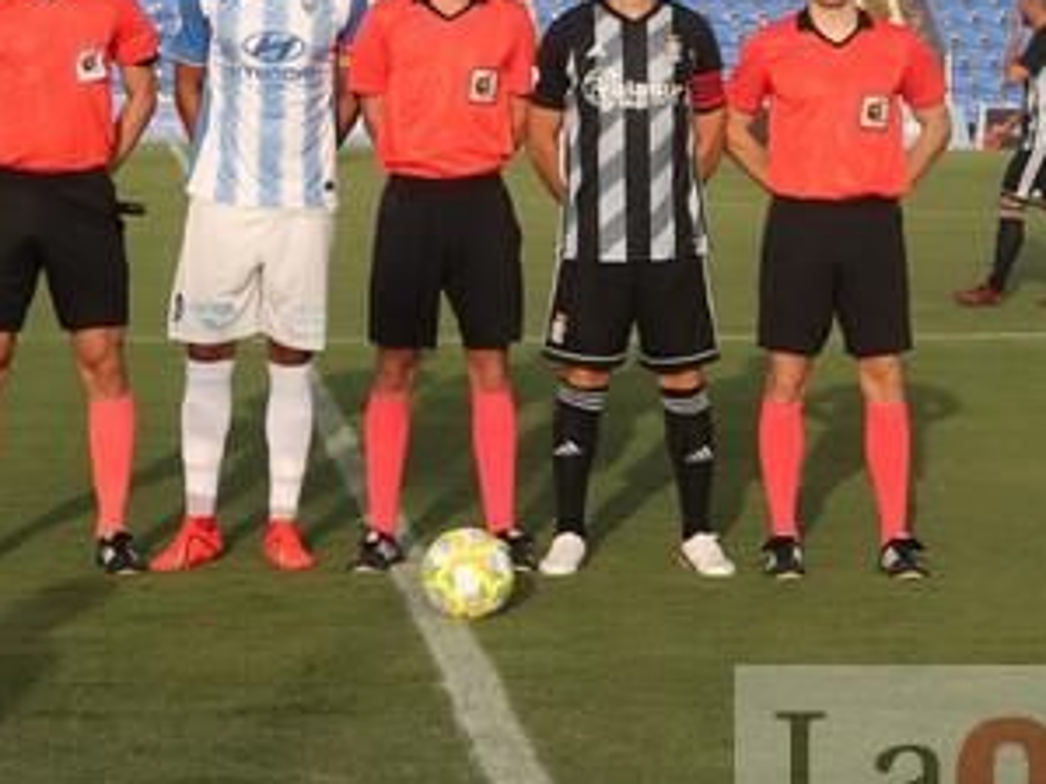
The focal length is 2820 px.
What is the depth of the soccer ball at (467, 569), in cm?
796.1
